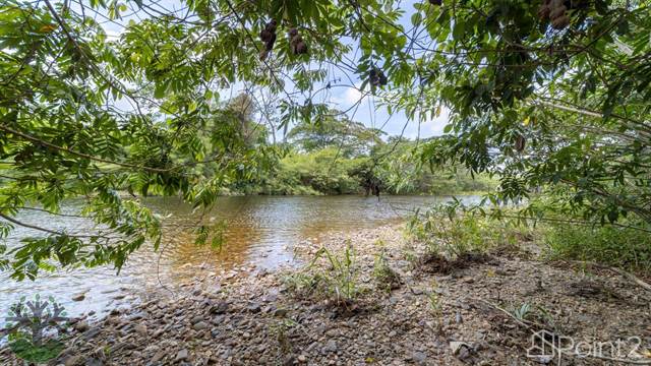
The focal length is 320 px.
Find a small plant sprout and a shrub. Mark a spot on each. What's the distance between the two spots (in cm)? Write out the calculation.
Small plant sprout: pixel (385, 272), depth ~ 437.4 cm
Shrub: pixel (330, 277), depth ~ 440.3 cm
Offset in the image plane ~ 75.7 cm
Depth offset = 440.3 - 437.4 = 2.9 cm
Total distance = sqrt(offset in the image plane**2 + depth offset**2) = sqrt(75.7**2 + 2.9**2) = 75.8 cm
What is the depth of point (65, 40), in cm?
214.8
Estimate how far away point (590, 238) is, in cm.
463.1
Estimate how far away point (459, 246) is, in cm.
492.9
